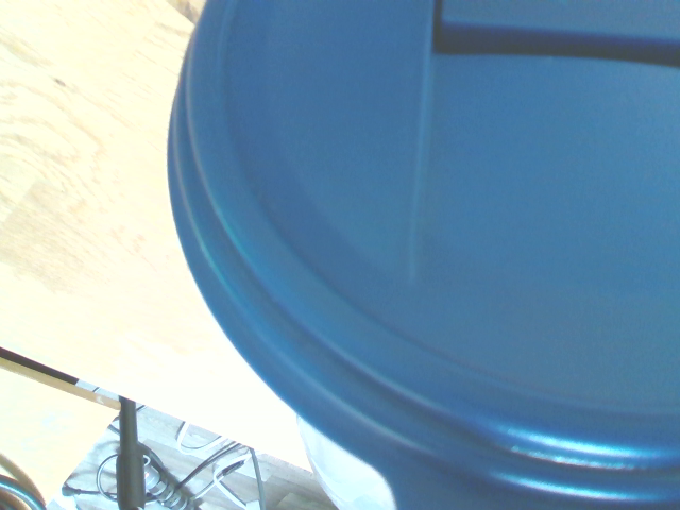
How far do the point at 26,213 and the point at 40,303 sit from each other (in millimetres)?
58

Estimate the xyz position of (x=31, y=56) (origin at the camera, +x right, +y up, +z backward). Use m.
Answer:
(-0.140, 0.087, -0.295)

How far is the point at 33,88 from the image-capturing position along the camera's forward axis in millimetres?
302

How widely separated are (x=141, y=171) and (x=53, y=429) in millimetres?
347

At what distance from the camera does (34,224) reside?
0.34 meters

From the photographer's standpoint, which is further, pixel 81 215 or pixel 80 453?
pixel 80 453

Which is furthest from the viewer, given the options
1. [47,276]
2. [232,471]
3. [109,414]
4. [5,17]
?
[232,471]

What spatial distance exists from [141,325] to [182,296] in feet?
0.10

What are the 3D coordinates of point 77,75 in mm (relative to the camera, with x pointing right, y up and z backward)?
(-124, 81, -304)

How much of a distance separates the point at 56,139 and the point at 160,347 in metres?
0.15

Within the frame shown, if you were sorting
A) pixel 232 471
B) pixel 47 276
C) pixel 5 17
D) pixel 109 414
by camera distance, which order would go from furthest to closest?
pixel 232 471
pixel 109 414
pixel 47 276
pixel 5 17

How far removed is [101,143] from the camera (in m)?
0.32

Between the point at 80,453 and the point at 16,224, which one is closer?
the point at 16,224

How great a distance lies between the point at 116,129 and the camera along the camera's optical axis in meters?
0.32

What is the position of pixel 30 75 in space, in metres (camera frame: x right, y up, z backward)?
(-0.143, 0.079, -0.298)

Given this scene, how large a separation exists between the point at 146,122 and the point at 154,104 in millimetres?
10

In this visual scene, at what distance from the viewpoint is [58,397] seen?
1.839 feet

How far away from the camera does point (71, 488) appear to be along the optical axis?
167.0 cm

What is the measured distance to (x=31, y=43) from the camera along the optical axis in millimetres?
292

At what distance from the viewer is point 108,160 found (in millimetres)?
330

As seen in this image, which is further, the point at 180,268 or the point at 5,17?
the point at 180,268

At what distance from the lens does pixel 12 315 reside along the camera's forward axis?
362 millimetres

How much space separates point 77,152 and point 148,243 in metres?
0.06
